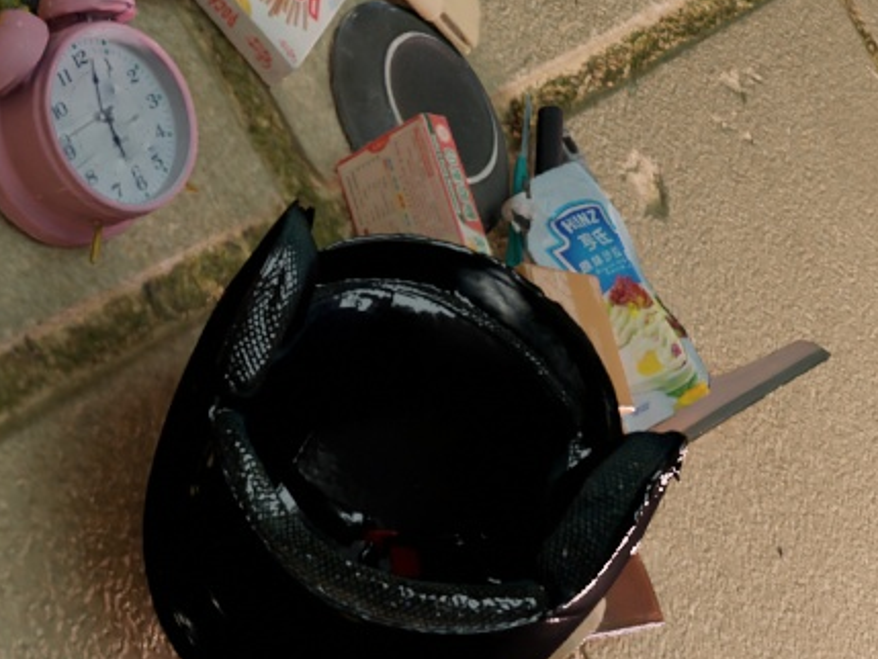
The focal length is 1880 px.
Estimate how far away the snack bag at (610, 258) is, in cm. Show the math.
Edges: (535, 174), (677, 412)
Actual span parallel to the image plane: about 19.1 cm
Span in the image = sqrt((677 - 535)^2 + (412 - 174)^2) = 277 px
Distance from the camera = focal length * actual span / span in the image = 1880 * 19.1 / 277 = 129.6 cm
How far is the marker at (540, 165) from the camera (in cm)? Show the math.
Edges: (548, 105), (548, 239)
Actual span parallel to the image plane: about 9.6 cm
Span in the image = 239 - 105 = 134 px
Distance from the camera = focal length * actual span / span in the image = 1880 * 9.6 / 134 = 134.7 cm
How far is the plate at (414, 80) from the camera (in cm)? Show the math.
Edges: (327, 54), (511, 164)
Actual span parallel to the image plane: about 14.5 cm
Span in the image = sqrt((511 - 327)^2 + (164 - 54)^2) = 214 px
Distance from the camera = focal length * actual span / span in the image = 1880 * 14.5 / 214 = 127.4 cm
